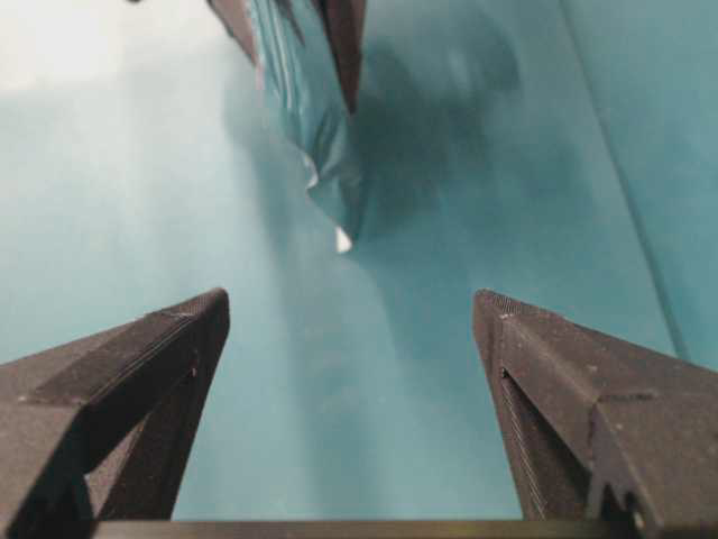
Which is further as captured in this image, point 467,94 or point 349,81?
point 467,94

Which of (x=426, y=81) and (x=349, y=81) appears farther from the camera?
(x=426, y=81)

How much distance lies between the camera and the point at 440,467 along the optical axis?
1.146ft

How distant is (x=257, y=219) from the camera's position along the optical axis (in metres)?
0.385

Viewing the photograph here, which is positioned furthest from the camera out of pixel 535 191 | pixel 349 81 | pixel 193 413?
pixel 535 191

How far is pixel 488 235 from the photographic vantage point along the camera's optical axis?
1.218 ft

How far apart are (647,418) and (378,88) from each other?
0.332 metres

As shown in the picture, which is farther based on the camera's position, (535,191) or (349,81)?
(535,191)

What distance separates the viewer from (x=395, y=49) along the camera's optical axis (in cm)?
39.8

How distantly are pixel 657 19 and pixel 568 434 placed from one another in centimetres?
35.4

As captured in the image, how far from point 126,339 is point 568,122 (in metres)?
0.315

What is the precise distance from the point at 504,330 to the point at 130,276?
0.296 m

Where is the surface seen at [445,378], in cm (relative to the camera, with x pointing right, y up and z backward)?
(4.5, -4.9, -35.8)

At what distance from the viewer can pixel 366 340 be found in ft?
1.201

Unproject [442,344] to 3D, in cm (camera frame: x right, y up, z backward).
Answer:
(4.4, -3.2, -36.2)

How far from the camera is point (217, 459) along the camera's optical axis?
1.184ft

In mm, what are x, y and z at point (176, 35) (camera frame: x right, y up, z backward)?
(-101, 138, -412)

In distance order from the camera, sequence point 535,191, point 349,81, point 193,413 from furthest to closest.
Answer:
point 535,191
point 349,81
point 193,413

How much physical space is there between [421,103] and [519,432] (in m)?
0.290

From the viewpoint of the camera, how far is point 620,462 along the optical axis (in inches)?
3.24

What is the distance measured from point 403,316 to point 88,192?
0.185 metres

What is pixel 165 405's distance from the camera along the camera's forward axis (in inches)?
5.13

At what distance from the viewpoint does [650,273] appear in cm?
35.9
